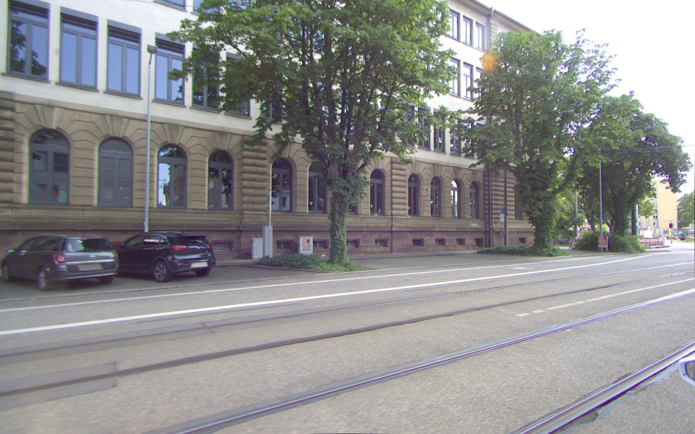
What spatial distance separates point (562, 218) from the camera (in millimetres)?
42064

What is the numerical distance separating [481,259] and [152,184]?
1656cm

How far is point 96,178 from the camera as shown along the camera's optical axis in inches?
605

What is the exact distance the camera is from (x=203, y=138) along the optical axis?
17562mm

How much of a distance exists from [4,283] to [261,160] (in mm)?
11188

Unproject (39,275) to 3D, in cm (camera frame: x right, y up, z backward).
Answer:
(-843, -146, -968)

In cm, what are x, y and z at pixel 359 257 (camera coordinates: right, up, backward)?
(50, -202, -1979)

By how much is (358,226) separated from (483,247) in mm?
9508

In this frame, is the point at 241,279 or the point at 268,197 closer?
the point at 241,279

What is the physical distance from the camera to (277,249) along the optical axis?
63.1 feet

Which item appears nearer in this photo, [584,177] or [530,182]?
[530,182]

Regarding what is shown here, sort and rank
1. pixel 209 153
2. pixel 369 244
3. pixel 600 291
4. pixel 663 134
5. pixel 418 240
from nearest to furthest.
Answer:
pixel 600 291
pixel 209 153
pixel 369 244
pixel 418 240
pixel 663 134

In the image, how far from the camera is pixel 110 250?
10342 mm

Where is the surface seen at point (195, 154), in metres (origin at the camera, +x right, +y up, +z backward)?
(-7.51, 3.06, -17.33)

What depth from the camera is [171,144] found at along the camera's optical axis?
17.0m

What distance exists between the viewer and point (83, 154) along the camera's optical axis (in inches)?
585

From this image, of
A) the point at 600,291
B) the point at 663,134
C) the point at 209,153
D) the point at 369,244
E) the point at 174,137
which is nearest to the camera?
the point at 600,291

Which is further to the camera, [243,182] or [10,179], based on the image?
[243,182]

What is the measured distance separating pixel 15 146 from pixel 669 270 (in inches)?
1001

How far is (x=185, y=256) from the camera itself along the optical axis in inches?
450

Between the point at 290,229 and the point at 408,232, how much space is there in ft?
29.0

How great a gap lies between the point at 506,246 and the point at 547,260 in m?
5.93

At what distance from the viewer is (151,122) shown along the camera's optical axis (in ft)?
53.5
